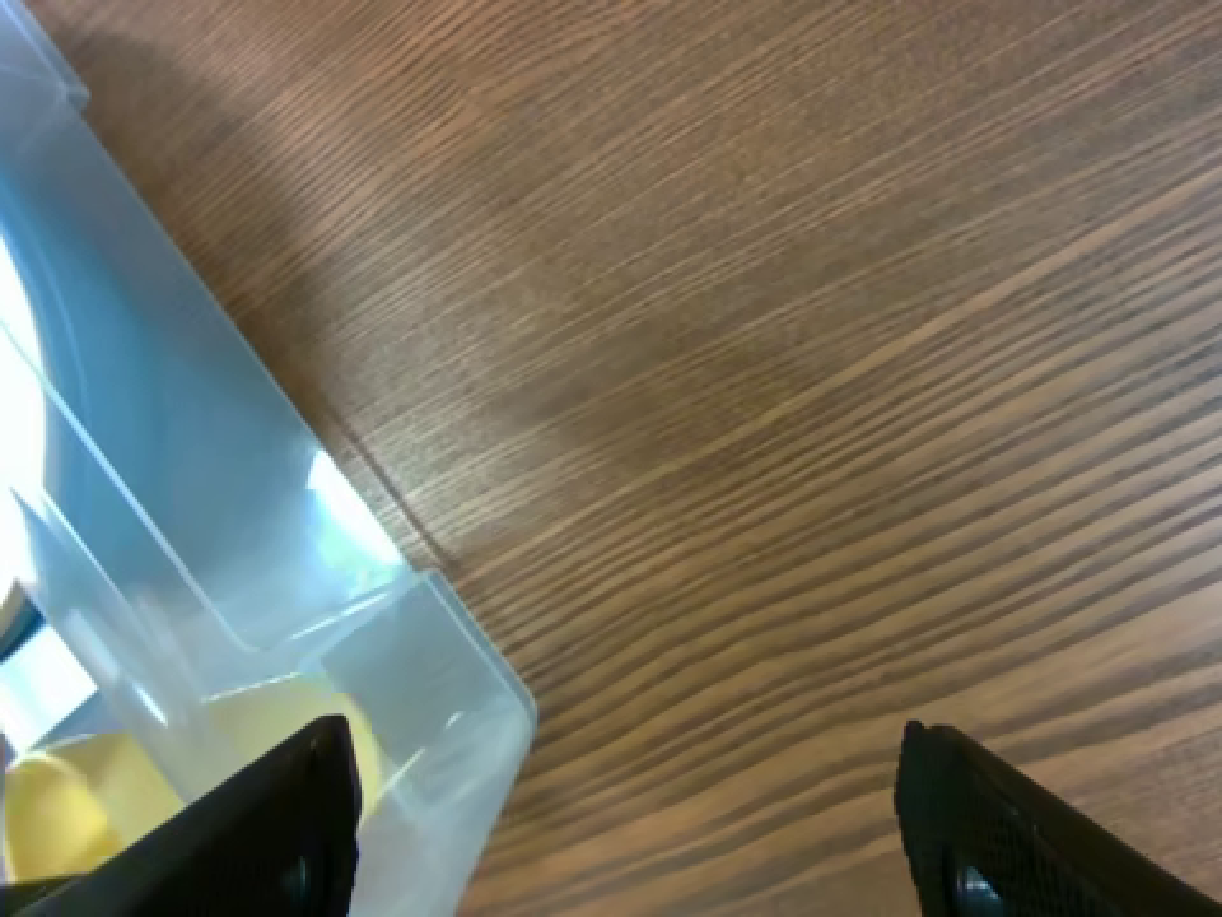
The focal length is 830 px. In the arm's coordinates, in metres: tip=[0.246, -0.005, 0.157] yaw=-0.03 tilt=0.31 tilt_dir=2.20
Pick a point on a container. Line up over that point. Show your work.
Container: at (100, 457)
Going straight down, the gripper lands at: (757, 473)
Offset right in the picture ≈ -0.193 m
Offset up in the picture ≈ 0.005 m
Picture right, in the arm's axes = (cos(yaw), sin(yaw)) = (cos(-0.03), sin(-0.03)) = (1.000, -0.030)
Picture up, in the arm's axes = (-sin(yaw), cos(yaw)) = (0.030, 1.000)
Move = offset right × picture right + offset up × picture up = -0.193 × (1.000, -0.030) + 0.005 × (0.030, 1.000) = (-0.193, 0.011) m
Target = tip + move = (0.246, -0.005) + (-0.193, 0.011) = (0.053, 0.006) m
Length of the move = √((-0.193)² + 0.011²) = 0.193 m
Lined up to begin with (within 0.02 m)? 0.193 ≥ 0.02, so no
